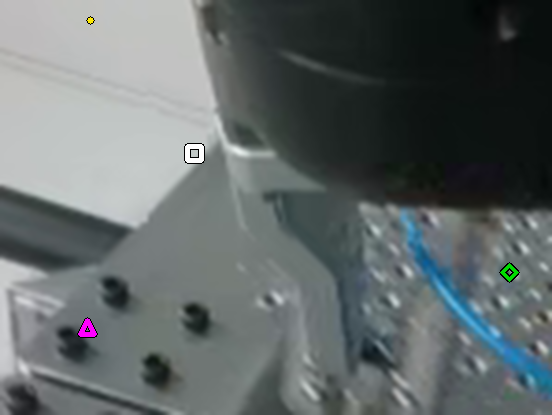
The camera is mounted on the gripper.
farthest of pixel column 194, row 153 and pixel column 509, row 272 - pixel column 194, row 153
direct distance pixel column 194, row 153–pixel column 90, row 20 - 264 millimetres
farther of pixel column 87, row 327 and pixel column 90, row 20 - pixel column 90, row 20
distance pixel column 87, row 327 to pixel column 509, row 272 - 168 millimetres
